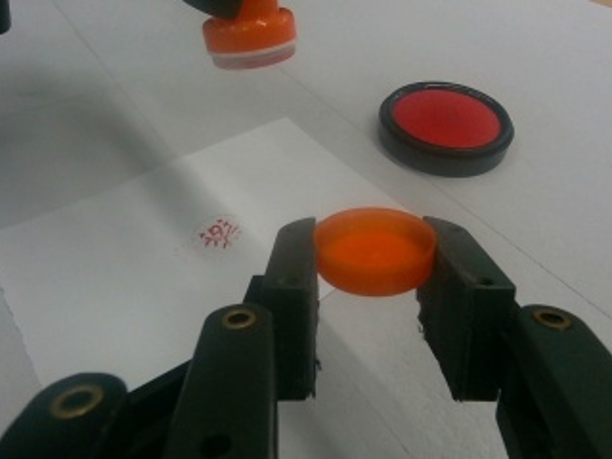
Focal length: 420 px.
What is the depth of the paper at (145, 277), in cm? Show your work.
Real size: about 14.8 cm
Opposite edges: (20, 327), (373, 187)
Apparent size = sqrt((373 - 20)^2 + (327 - 187)^2) = 380 px
Distance from the camera = focal length * real size / apparent size = 420 * 14.8 / 380 = 16.4 cm
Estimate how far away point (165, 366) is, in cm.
13.5
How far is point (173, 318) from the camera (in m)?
0.15
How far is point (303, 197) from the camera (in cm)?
18.9
